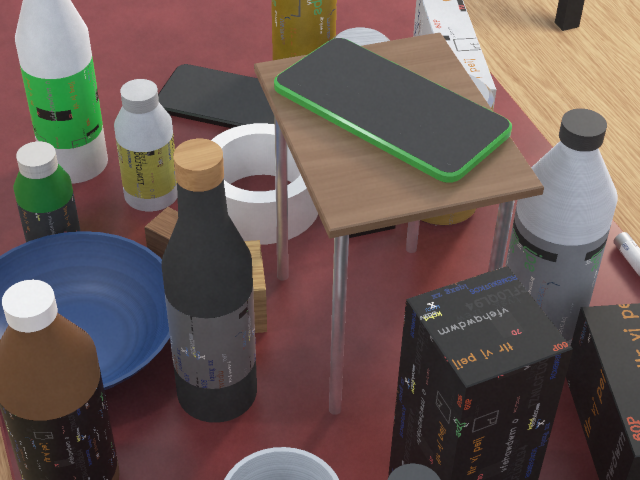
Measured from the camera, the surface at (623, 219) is 74 inches away.
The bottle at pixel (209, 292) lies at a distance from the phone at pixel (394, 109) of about 7 inches.
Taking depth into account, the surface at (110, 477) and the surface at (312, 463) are 7 inches apart.
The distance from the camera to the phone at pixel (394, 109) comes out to 29 inches.
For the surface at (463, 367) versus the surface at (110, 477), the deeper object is the surface at (110, 477).
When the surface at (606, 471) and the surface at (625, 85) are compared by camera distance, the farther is the surface at (625, 85).
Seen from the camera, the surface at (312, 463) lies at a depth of 27 inches.
